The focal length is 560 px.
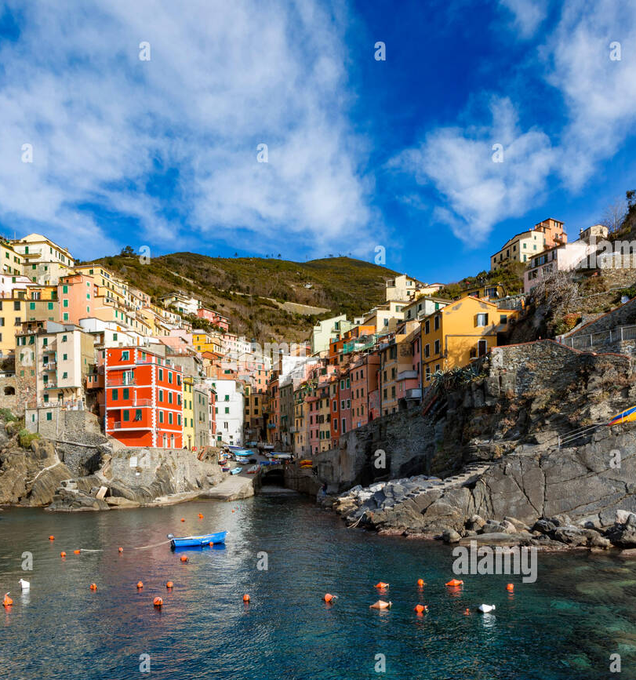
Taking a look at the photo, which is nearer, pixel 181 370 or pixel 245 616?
pixel 245 616

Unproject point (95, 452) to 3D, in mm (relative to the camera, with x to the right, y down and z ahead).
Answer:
(-26167, 13335, 62499)

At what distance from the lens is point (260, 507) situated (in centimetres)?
5903

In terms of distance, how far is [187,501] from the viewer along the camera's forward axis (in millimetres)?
64681

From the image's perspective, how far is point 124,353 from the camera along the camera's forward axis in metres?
67.2

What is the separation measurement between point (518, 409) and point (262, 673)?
32.0 metres

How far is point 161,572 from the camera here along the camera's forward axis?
2895 cm

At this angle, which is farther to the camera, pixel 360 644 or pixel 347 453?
pixel 347 453

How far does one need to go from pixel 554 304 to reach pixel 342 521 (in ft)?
90.0

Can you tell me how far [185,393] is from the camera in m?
75.1

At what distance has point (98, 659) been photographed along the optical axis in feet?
55.9

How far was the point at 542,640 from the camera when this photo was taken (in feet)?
61.7

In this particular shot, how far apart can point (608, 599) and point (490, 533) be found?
10957 mm

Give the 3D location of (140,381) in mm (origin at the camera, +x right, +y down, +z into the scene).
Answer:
(-21568, 5186, 65934)

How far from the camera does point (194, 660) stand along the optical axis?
17078 mm

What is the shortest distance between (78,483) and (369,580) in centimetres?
4352

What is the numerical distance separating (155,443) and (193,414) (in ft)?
38.9

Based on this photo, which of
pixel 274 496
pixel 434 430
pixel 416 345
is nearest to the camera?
pixel 434 430

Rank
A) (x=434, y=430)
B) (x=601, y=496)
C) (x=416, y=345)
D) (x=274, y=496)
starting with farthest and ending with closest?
1. (x=274, y=496)
2. (x=416, y=345)
3. (x=434, y=430)
4. (x=601, y=496)

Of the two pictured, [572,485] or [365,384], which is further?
[365,384]

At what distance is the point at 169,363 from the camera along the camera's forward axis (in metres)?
72.5

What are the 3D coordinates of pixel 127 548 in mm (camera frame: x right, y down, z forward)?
(-12875, 14130, 35564)

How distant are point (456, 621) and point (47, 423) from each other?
192 ft
